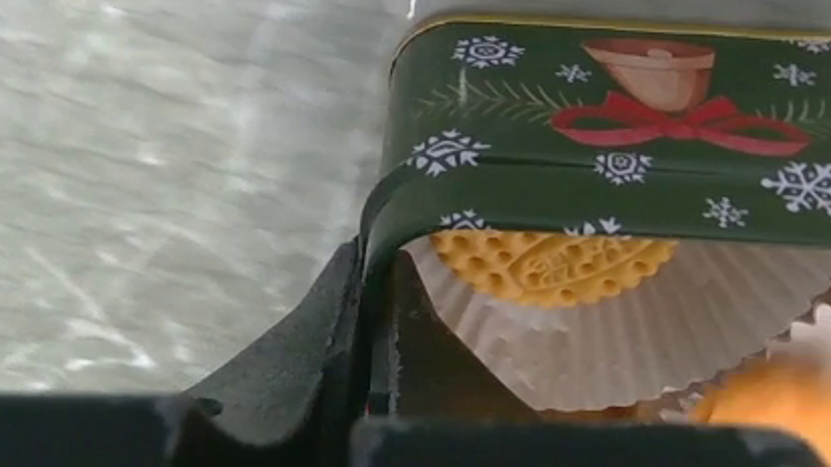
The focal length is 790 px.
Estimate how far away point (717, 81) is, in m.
0.13
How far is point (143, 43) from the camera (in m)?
0.15
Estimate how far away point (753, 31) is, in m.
0.14
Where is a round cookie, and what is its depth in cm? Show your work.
Position in the image: (556, 266)
Edge pixels: (446, 264), (649, 275)
Span in the image = √((649 - 446)² + (275 - 264)²) = 203 px
Real span ≈ 3.9 cm
Depth = focal length · real span / span in the image = 790 · 3.9 / 203 = 15.2 cm
